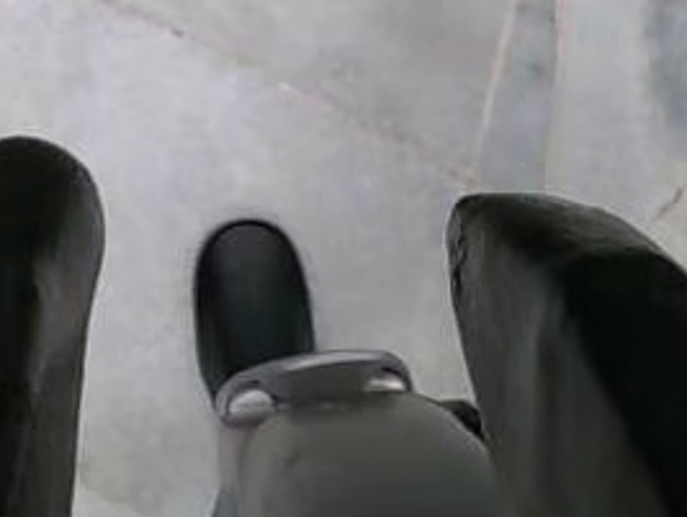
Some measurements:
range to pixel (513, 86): 0.667 metres.
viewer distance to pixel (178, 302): 0.646 metres.
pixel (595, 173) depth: 0.678 metres.
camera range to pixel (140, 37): 0.633 metres.
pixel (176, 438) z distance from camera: 0.652 metres.
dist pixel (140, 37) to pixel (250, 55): 0.070 metres.
